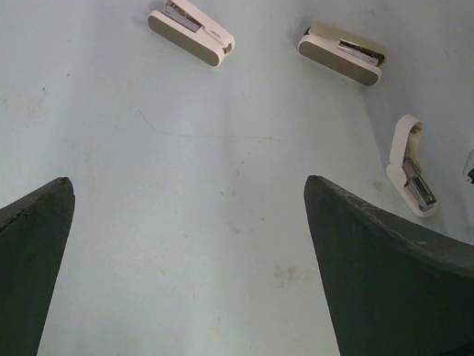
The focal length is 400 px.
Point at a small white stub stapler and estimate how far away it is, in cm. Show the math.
Location: (182, 25)
Edge pixels: (181, 46), (204, 14)
Size in the image = √((204 - 181)² + (46 - 14)²) = 39 px
Actual size ≈ 4.8 cm
Depth = focal length × actual size / size in the image = 400 × 4.8 / 39 = 49.2 cm
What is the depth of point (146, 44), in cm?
48.1
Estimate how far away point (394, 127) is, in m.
0.47
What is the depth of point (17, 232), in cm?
10.0
